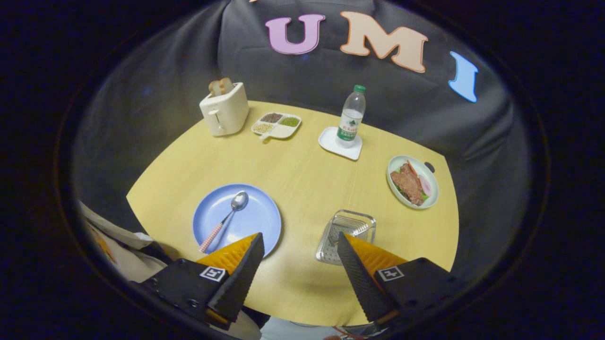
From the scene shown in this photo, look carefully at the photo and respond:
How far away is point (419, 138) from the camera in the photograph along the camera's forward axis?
561 mm

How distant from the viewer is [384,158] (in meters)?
0.47

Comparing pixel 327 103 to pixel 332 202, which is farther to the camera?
pixel 327 103

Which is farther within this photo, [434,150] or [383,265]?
[434,150]

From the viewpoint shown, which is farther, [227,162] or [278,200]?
[227,162]

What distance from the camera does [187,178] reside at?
1.270 feet

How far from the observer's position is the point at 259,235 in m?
0.13

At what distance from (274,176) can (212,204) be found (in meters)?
0.18

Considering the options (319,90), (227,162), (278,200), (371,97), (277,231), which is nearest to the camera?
(277,231)

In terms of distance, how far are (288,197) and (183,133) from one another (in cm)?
60.3

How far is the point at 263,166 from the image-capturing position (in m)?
0.43

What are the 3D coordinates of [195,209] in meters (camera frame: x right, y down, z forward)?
(-0.259, 0.091, 0.290)

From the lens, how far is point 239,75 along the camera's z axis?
23.78 inches

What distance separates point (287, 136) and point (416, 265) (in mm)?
491

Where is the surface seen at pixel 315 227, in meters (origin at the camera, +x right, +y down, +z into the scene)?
(0.023, 0.132, 0.331)

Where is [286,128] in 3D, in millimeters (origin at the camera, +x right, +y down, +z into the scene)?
(-67, -186, 504)

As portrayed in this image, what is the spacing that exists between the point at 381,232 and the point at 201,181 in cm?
51.7

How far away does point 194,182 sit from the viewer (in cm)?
38.1

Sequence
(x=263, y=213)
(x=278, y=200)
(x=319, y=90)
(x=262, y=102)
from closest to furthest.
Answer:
1. (x=263, y=213)
2. (x=278, y=200)
3. (x=319, y=90)
4. (x=262, y=102)

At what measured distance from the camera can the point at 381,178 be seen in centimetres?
41.9

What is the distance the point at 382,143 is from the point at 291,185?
14.97 inches

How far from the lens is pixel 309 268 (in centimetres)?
26.9

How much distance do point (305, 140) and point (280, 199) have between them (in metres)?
0.24
